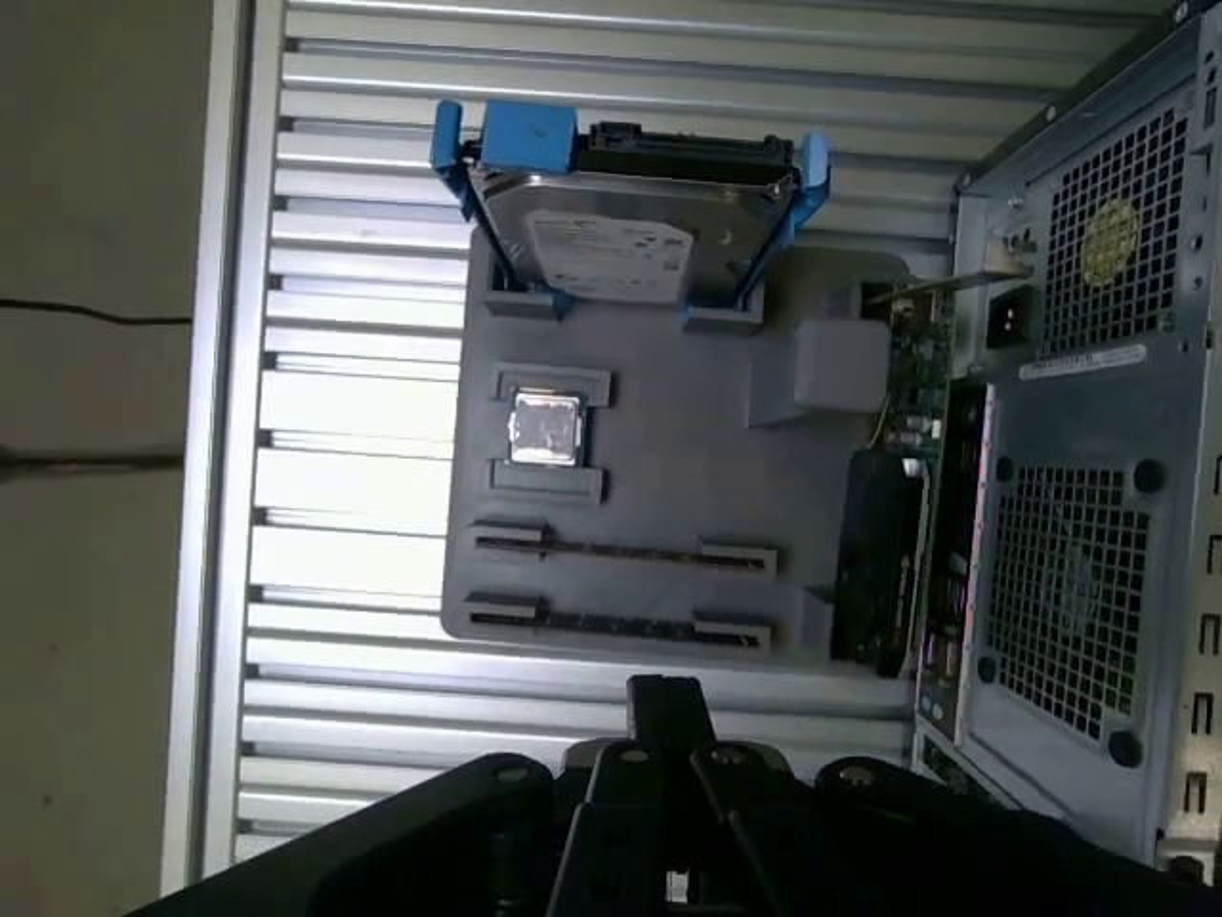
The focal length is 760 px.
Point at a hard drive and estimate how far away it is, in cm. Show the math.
Location: (613, 211)
Edge pixels: (459, 198), (793, 235)
Apparent span = sqrt((793 - 459)^2 + (235 - 198)^2) = 336 px
Physical span: about 11.1 cm
Distance from the camera = focal length * physical span / apparent span = 760 * 11.1 / 336 = 25.1 cm
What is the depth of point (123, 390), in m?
1.163
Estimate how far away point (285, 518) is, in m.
0.382
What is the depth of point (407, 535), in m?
0.379
